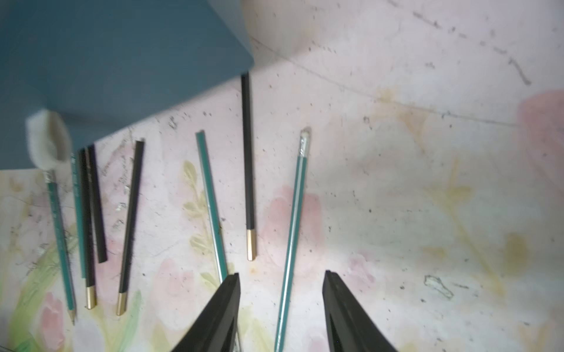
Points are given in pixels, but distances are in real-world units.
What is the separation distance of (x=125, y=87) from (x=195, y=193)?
0.120 meters

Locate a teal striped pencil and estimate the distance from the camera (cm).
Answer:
[294,219], 15.9 cm

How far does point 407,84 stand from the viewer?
0.455 feet

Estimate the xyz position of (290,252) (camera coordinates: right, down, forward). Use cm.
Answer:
(0.9, 6.0, 15.9)

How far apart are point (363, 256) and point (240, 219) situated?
103 millimetres

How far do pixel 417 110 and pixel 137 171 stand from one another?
260 millimetres

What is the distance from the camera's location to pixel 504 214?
122 mm

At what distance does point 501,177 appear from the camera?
122 millimetres

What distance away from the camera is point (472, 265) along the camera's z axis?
0.126 m

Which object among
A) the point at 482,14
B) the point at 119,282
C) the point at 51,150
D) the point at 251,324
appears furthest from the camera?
the point at 119,282

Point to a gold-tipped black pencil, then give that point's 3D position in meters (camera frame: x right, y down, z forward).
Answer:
[248, 158], at (-0.027, -0.011, 0.169)

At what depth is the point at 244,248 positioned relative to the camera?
17.5 centimetres

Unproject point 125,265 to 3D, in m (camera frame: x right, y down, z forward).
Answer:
(-0.165, 0.094, 0.212)

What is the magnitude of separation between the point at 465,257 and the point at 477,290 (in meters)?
0.020

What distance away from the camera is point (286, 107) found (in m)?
0.165

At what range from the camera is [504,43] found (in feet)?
0.403

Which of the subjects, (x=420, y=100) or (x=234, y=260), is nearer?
(x=420, y=100)

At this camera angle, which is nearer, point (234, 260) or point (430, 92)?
point (430, 92)

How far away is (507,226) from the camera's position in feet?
0.398
